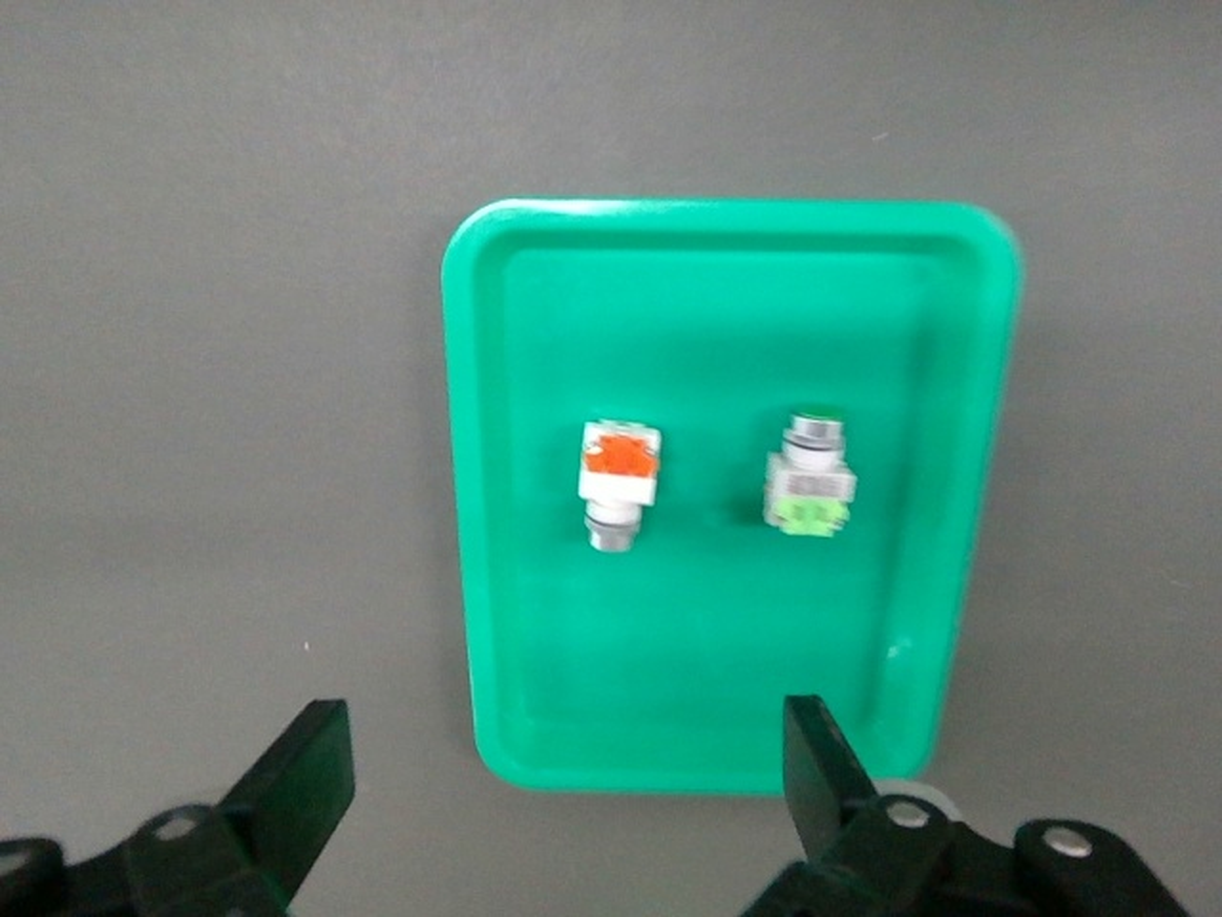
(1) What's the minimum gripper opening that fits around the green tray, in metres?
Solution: Around 0.265 m.
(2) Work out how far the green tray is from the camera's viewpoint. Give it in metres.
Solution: Around 0.346 m.
